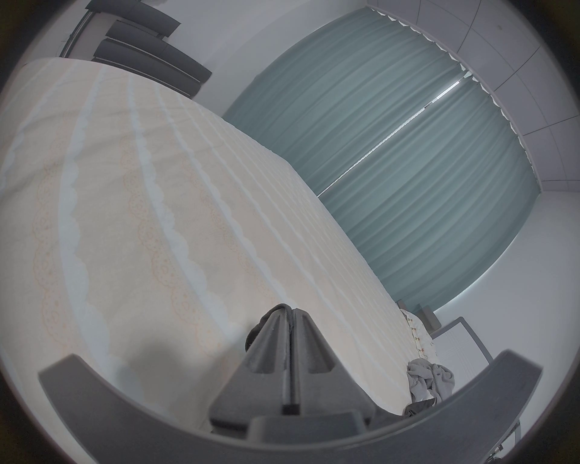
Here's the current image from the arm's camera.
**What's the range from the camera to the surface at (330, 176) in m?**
1.344 metres

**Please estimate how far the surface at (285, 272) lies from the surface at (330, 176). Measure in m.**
1.322 metres

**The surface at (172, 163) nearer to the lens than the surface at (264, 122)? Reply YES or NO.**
YES

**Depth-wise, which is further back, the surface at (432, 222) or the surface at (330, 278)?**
The surface at (432, 222)

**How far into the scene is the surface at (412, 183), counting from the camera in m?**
1.109 metres

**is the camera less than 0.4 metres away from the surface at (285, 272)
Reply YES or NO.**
YES

